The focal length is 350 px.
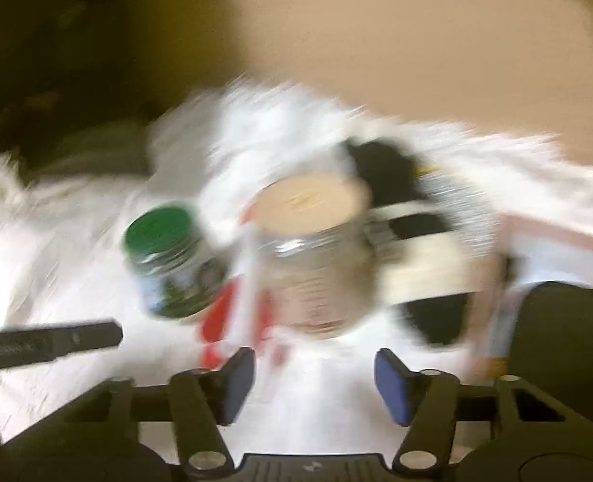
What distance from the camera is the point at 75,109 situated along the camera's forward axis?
0.344 m

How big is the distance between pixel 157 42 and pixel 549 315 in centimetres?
49.8

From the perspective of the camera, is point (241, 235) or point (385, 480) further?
point (241, 235)

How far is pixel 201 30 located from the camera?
0.365 m

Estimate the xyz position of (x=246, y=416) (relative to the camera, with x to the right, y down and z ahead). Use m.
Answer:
(-0.035, 0.118, 0.222)

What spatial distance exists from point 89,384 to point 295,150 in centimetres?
29.5

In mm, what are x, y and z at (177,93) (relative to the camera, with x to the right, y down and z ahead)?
(-152, -189, 413)

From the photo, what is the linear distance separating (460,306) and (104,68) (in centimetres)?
38.9

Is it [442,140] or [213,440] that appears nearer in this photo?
[213,440]

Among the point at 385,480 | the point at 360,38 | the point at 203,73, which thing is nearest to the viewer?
the point at 385,480

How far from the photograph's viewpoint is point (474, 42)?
271 millimetres

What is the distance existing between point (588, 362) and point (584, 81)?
264 millimetres

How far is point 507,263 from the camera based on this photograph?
237 millimetres

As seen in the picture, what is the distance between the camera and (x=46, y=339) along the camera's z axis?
0.148m

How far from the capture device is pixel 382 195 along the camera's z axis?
0.905 ft

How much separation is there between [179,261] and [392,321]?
0.168 m

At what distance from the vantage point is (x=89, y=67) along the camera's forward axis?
302mm

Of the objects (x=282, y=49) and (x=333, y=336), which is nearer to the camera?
(x=333, y=336)

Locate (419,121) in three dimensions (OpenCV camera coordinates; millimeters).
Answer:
(126, -126, 345)

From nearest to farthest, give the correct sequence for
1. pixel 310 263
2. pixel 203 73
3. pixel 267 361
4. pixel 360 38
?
1. pixel 310 263
2. pixel 267 361
3. pixel 360 38
4. pixel 203 73

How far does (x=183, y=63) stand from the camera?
1.291 feet

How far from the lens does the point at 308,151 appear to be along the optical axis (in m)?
0.350

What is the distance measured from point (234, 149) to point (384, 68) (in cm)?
17.9
